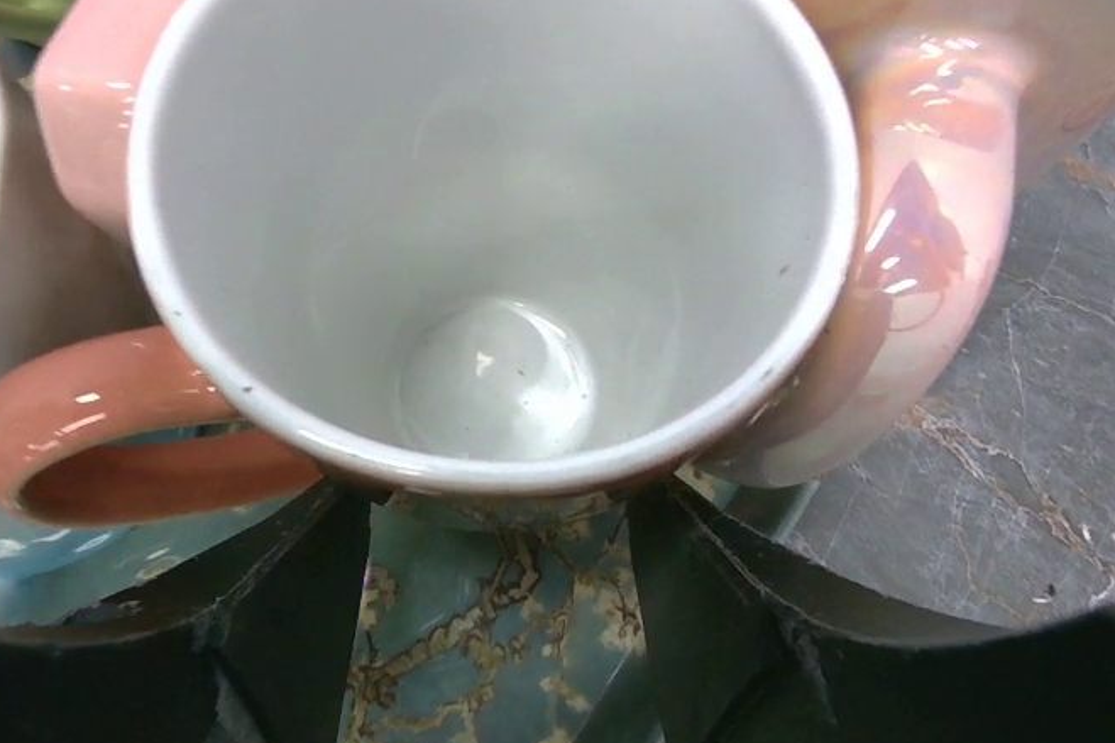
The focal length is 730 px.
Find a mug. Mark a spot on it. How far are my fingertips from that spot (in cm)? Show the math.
Where the fingertips would meet: at (497, 474), depth ≈ 15.0 cm
Mug: at (486, 195), depth ≈ 12.9 cm
Ahead = object depth - fingertip depth = 12.9 - 15.0 = -2.1 cm
Right of the fingertips ≈ -0.2 cm
Down from the fingertips ≈ -5.1 cm
Total distance = sqrt(ahead^2 + right^2 + down^2) = sqrt((-2.1)^2 + (-0.2)^2 + (-5.1)^2) = 5.5 cm
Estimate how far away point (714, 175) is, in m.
0.102
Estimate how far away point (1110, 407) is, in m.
0.187
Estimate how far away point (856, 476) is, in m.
0.180
